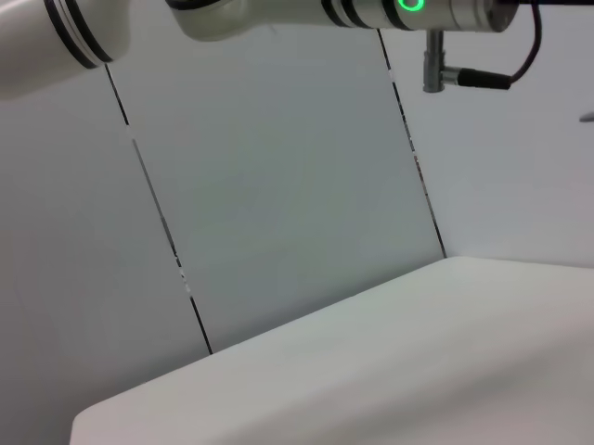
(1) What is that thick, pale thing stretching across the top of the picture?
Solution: It looks like part of a robot arm, with rounded white segments and dark bands.
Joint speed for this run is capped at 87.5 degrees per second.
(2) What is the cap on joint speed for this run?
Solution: Joint speed is capped at 87.5 degrees per second.
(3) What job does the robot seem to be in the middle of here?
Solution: No clear task visible
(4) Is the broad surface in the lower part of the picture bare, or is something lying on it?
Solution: The part of the surface in view is bare.
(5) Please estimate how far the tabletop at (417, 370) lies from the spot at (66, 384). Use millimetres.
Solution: About 473 millimetres, straight-line.
